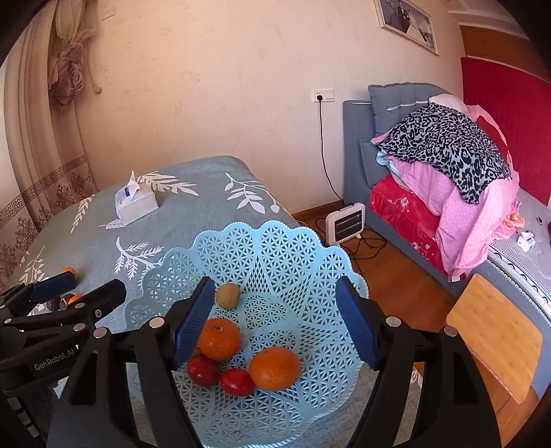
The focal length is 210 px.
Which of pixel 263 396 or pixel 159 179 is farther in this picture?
pixel 159 179

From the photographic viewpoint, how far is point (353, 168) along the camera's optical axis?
1432mm

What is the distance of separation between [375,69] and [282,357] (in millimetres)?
1905

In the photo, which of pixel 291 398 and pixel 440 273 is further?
pixel 440 273

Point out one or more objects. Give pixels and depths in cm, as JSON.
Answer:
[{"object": "blue lattice basket", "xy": [275, 262], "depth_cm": 22.9}]

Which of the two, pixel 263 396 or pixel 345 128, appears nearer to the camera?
pixel 263 396

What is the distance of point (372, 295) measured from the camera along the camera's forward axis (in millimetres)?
1006

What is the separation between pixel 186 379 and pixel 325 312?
0.141 meters

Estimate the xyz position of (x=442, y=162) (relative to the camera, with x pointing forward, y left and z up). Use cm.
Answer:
(77.6, -84.6, 31.6)

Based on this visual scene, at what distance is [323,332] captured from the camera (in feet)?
0.530

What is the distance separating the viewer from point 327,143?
1405 mm

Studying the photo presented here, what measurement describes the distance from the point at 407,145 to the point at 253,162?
0.993 m

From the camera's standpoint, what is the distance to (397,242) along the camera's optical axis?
3.973 feet

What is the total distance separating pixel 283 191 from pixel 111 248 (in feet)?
4.087

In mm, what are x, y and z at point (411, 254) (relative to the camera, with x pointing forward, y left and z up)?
(1106, -860, -174)

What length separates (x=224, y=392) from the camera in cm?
13.6

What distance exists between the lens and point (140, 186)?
0.411m

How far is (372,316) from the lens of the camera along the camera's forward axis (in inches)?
3.04
